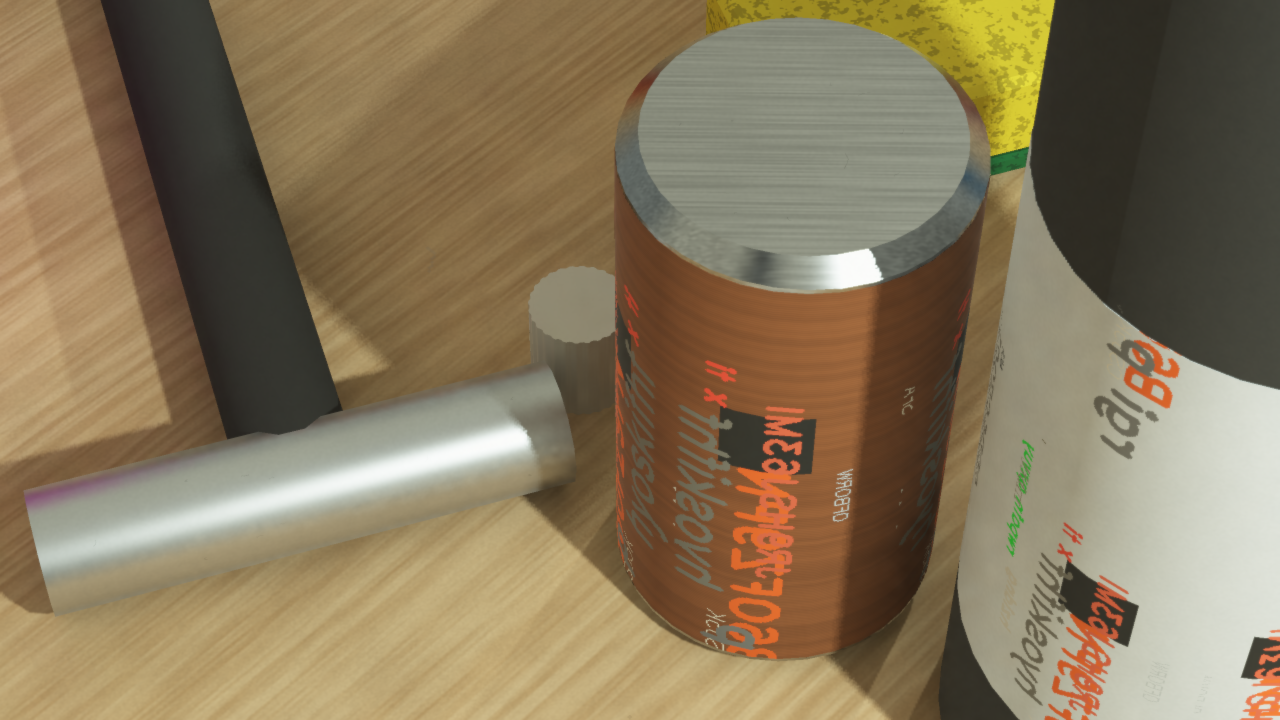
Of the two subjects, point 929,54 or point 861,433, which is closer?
point 861,433

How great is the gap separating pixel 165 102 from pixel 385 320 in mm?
72

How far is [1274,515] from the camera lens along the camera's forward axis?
39.9 centimetres

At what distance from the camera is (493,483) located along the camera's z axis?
0.54m

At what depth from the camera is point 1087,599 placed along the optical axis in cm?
43.6

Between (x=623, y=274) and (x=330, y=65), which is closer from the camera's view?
(x=623, y=274)

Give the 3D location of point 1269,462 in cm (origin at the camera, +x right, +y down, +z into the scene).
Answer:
(9.4, 1.5, 39.0)

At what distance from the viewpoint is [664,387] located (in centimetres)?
47.5

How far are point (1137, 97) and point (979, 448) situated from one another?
12.2 centimetres

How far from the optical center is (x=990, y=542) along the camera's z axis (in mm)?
460

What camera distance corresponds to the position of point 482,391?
0.54 metres

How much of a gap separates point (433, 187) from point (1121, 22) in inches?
11.21

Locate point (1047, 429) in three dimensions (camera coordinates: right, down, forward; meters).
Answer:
(0.065, 0.011, 0.420)

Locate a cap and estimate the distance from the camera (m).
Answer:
(576, 335), 0.554 m

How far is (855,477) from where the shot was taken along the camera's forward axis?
48.2cm

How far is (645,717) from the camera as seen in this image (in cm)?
52.2

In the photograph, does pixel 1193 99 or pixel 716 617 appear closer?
pixel 1193 99

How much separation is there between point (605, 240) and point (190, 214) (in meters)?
0.10
